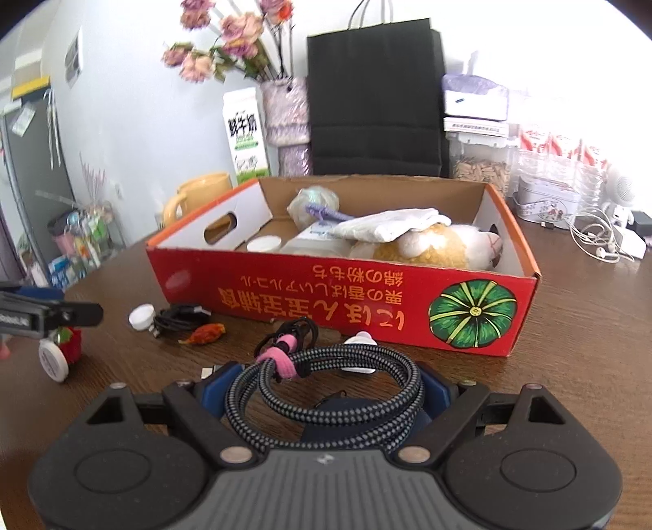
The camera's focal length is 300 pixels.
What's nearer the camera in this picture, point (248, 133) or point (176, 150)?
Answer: point (248, 133)
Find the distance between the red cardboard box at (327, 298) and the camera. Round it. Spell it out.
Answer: twenty-one centimetres
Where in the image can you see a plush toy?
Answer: (431, 245)
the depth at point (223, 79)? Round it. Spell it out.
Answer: forty-nine centimetres
